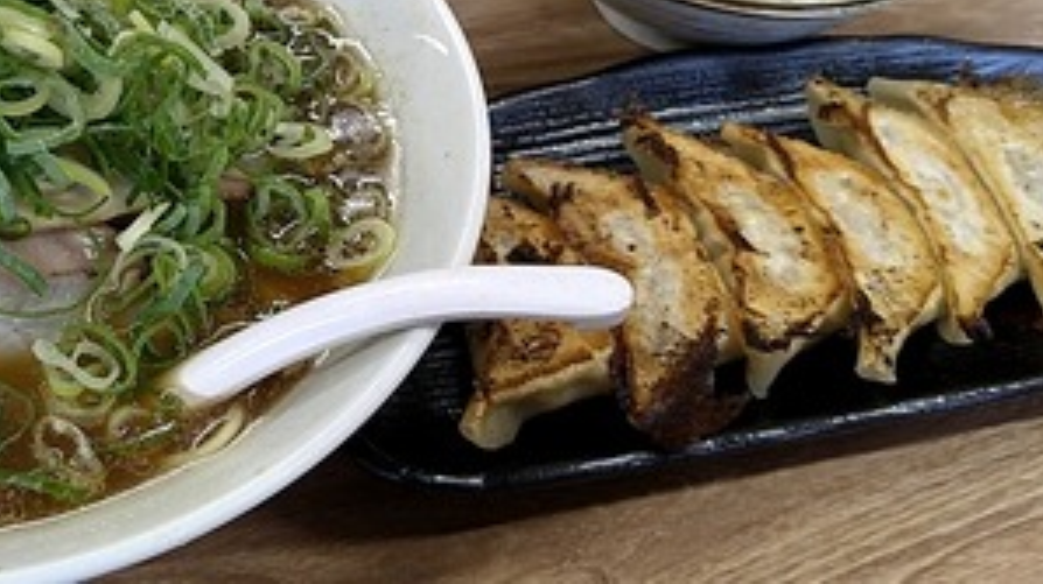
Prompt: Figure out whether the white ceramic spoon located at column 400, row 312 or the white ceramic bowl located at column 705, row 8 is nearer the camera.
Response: white ceramic spoon

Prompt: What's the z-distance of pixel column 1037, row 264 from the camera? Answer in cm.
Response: 52.0

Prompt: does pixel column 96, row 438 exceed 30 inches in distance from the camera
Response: no

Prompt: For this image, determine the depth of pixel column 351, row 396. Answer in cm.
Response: 41.7

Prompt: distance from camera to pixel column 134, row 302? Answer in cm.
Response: 45.1

